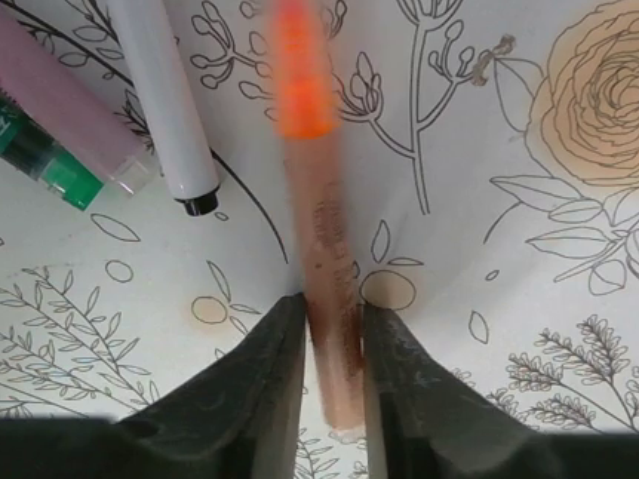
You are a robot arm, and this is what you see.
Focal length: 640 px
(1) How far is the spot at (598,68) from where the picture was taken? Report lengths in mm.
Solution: 119 mm or so.
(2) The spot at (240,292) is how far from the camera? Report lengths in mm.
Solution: Roughly 149 mm.
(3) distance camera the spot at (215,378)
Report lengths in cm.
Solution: 9.6 cm or so.
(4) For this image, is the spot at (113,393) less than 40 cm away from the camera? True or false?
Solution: true
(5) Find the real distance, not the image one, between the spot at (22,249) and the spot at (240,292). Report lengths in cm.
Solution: It's about 5.0 cm.
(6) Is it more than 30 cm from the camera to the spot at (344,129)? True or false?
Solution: false
